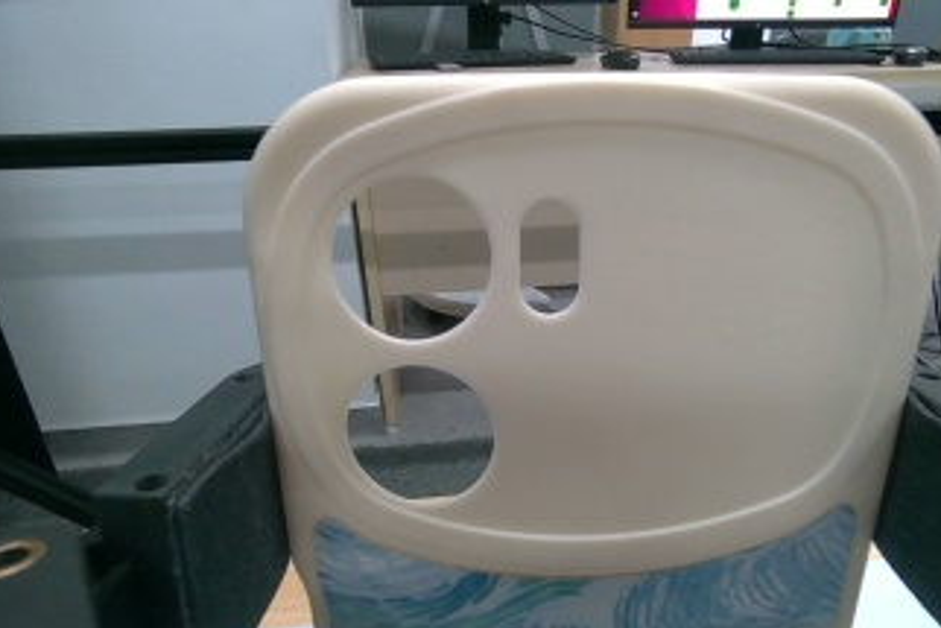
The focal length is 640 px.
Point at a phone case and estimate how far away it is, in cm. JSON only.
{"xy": [594, 363], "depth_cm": 7.5}
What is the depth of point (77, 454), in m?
1.35
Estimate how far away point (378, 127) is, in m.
0.07
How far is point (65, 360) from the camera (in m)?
1.26
